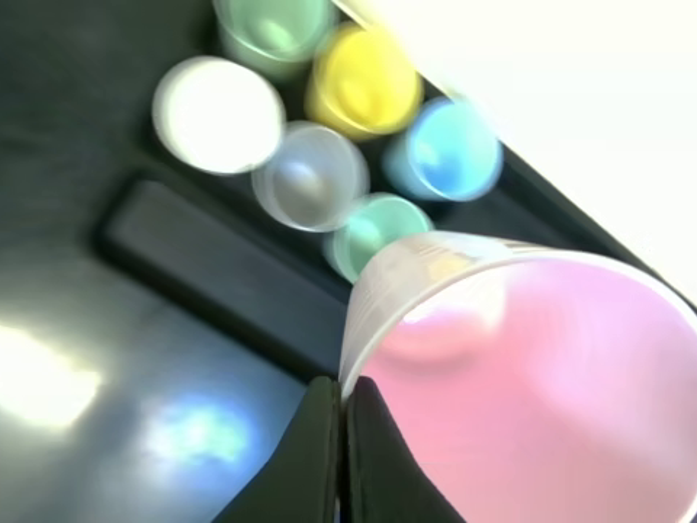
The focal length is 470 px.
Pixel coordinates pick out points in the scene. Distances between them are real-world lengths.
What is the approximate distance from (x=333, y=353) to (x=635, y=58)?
340mm

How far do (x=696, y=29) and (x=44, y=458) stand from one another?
1.923ft

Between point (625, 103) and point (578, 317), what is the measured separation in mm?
346

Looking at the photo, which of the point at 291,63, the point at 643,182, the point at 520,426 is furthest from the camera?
the point at 643,182

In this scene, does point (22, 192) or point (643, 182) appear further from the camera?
point (643, 182)

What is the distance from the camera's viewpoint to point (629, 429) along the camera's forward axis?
122mm

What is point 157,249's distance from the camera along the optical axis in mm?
377

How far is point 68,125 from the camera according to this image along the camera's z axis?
1.190ft

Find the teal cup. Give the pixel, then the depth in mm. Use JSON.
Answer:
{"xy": [379, 231], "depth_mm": 371}

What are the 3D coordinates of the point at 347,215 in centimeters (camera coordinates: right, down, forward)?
(-0.1, -3.4, 35.1)

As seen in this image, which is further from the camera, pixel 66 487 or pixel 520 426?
pixel 66 487

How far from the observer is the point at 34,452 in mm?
352

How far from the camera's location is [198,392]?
387 millimetres

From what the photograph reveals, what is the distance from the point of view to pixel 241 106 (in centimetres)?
32.5

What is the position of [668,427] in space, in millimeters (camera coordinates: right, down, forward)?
(74, 39, 113)

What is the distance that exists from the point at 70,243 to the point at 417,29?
33.7 cm

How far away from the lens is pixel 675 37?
1.185ft

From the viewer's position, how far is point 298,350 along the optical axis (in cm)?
41.4
